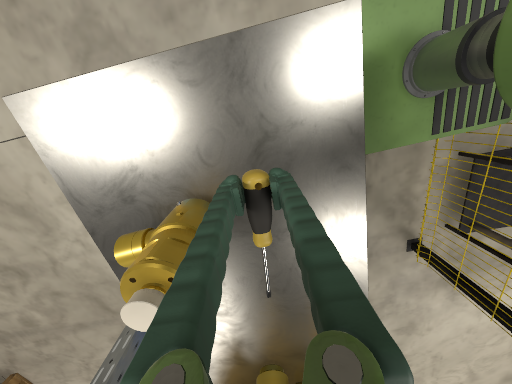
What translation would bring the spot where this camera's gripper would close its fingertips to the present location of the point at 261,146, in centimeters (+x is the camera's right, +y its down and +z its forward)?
(1.1, -9.5, 18.0)

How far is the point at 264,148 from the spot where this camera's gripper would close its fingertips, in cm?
20.4

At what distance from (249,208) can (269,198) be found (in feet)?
0.087

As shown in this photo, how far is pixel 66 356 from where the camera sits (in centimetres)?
202.8

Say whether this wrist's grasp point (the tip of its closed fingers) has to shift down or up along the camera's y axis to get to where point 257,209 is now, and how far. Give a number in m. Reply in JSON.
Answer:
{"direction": "down", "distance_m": 0.025}

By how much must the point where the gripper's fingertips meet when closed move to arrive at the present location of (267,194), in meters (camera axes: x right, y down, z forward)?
(0.013, 0.007, -0.014)

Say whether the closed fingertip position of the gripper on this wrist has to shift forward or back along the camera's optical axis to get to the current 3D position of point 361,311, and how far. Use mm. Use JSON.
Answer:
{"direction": "back", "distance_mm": 171}

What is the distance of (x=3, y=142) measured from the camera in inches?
48.52

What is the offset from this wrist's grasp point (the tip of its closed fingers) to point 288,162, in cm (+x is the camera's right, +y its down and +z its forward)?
(7.2, -6.2, 19.3)

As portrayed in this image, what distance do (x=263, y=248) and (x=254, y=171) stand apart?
111mm

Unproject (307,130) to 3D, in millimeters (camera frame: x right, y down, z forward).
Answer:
(109, -130, 402)

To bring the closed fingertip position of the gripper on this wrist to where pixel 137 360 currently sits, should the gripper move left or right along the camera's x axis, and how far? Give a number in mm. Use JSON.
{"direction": "left", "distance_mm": 38}

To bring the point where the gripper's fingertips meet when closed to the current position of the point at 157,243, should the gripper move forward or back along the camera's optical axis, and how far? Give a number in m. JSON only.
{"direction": "forward", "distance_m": 0.051}

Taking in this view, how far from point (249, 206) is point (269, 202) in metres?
0.024

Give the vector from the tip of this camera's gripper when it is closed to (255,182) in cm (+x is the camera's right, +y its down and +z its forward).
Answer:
(-0.1, -0.6, -2.4)

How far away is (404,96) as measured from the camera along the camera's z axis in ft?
2.271

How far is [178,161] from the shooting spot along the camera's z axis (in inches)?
16.67

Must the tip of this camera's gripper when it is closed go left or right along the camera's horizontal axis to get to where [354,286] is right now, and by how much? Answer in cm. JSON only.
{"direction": "right", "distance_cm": 3.6}

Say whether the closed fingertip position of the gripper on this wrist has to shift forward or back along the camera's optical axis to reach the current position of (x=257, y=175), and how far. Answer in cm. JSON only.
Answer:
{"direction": "back", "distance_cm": 2.3}

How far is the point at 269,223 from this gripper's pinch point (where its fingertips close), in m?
0.047
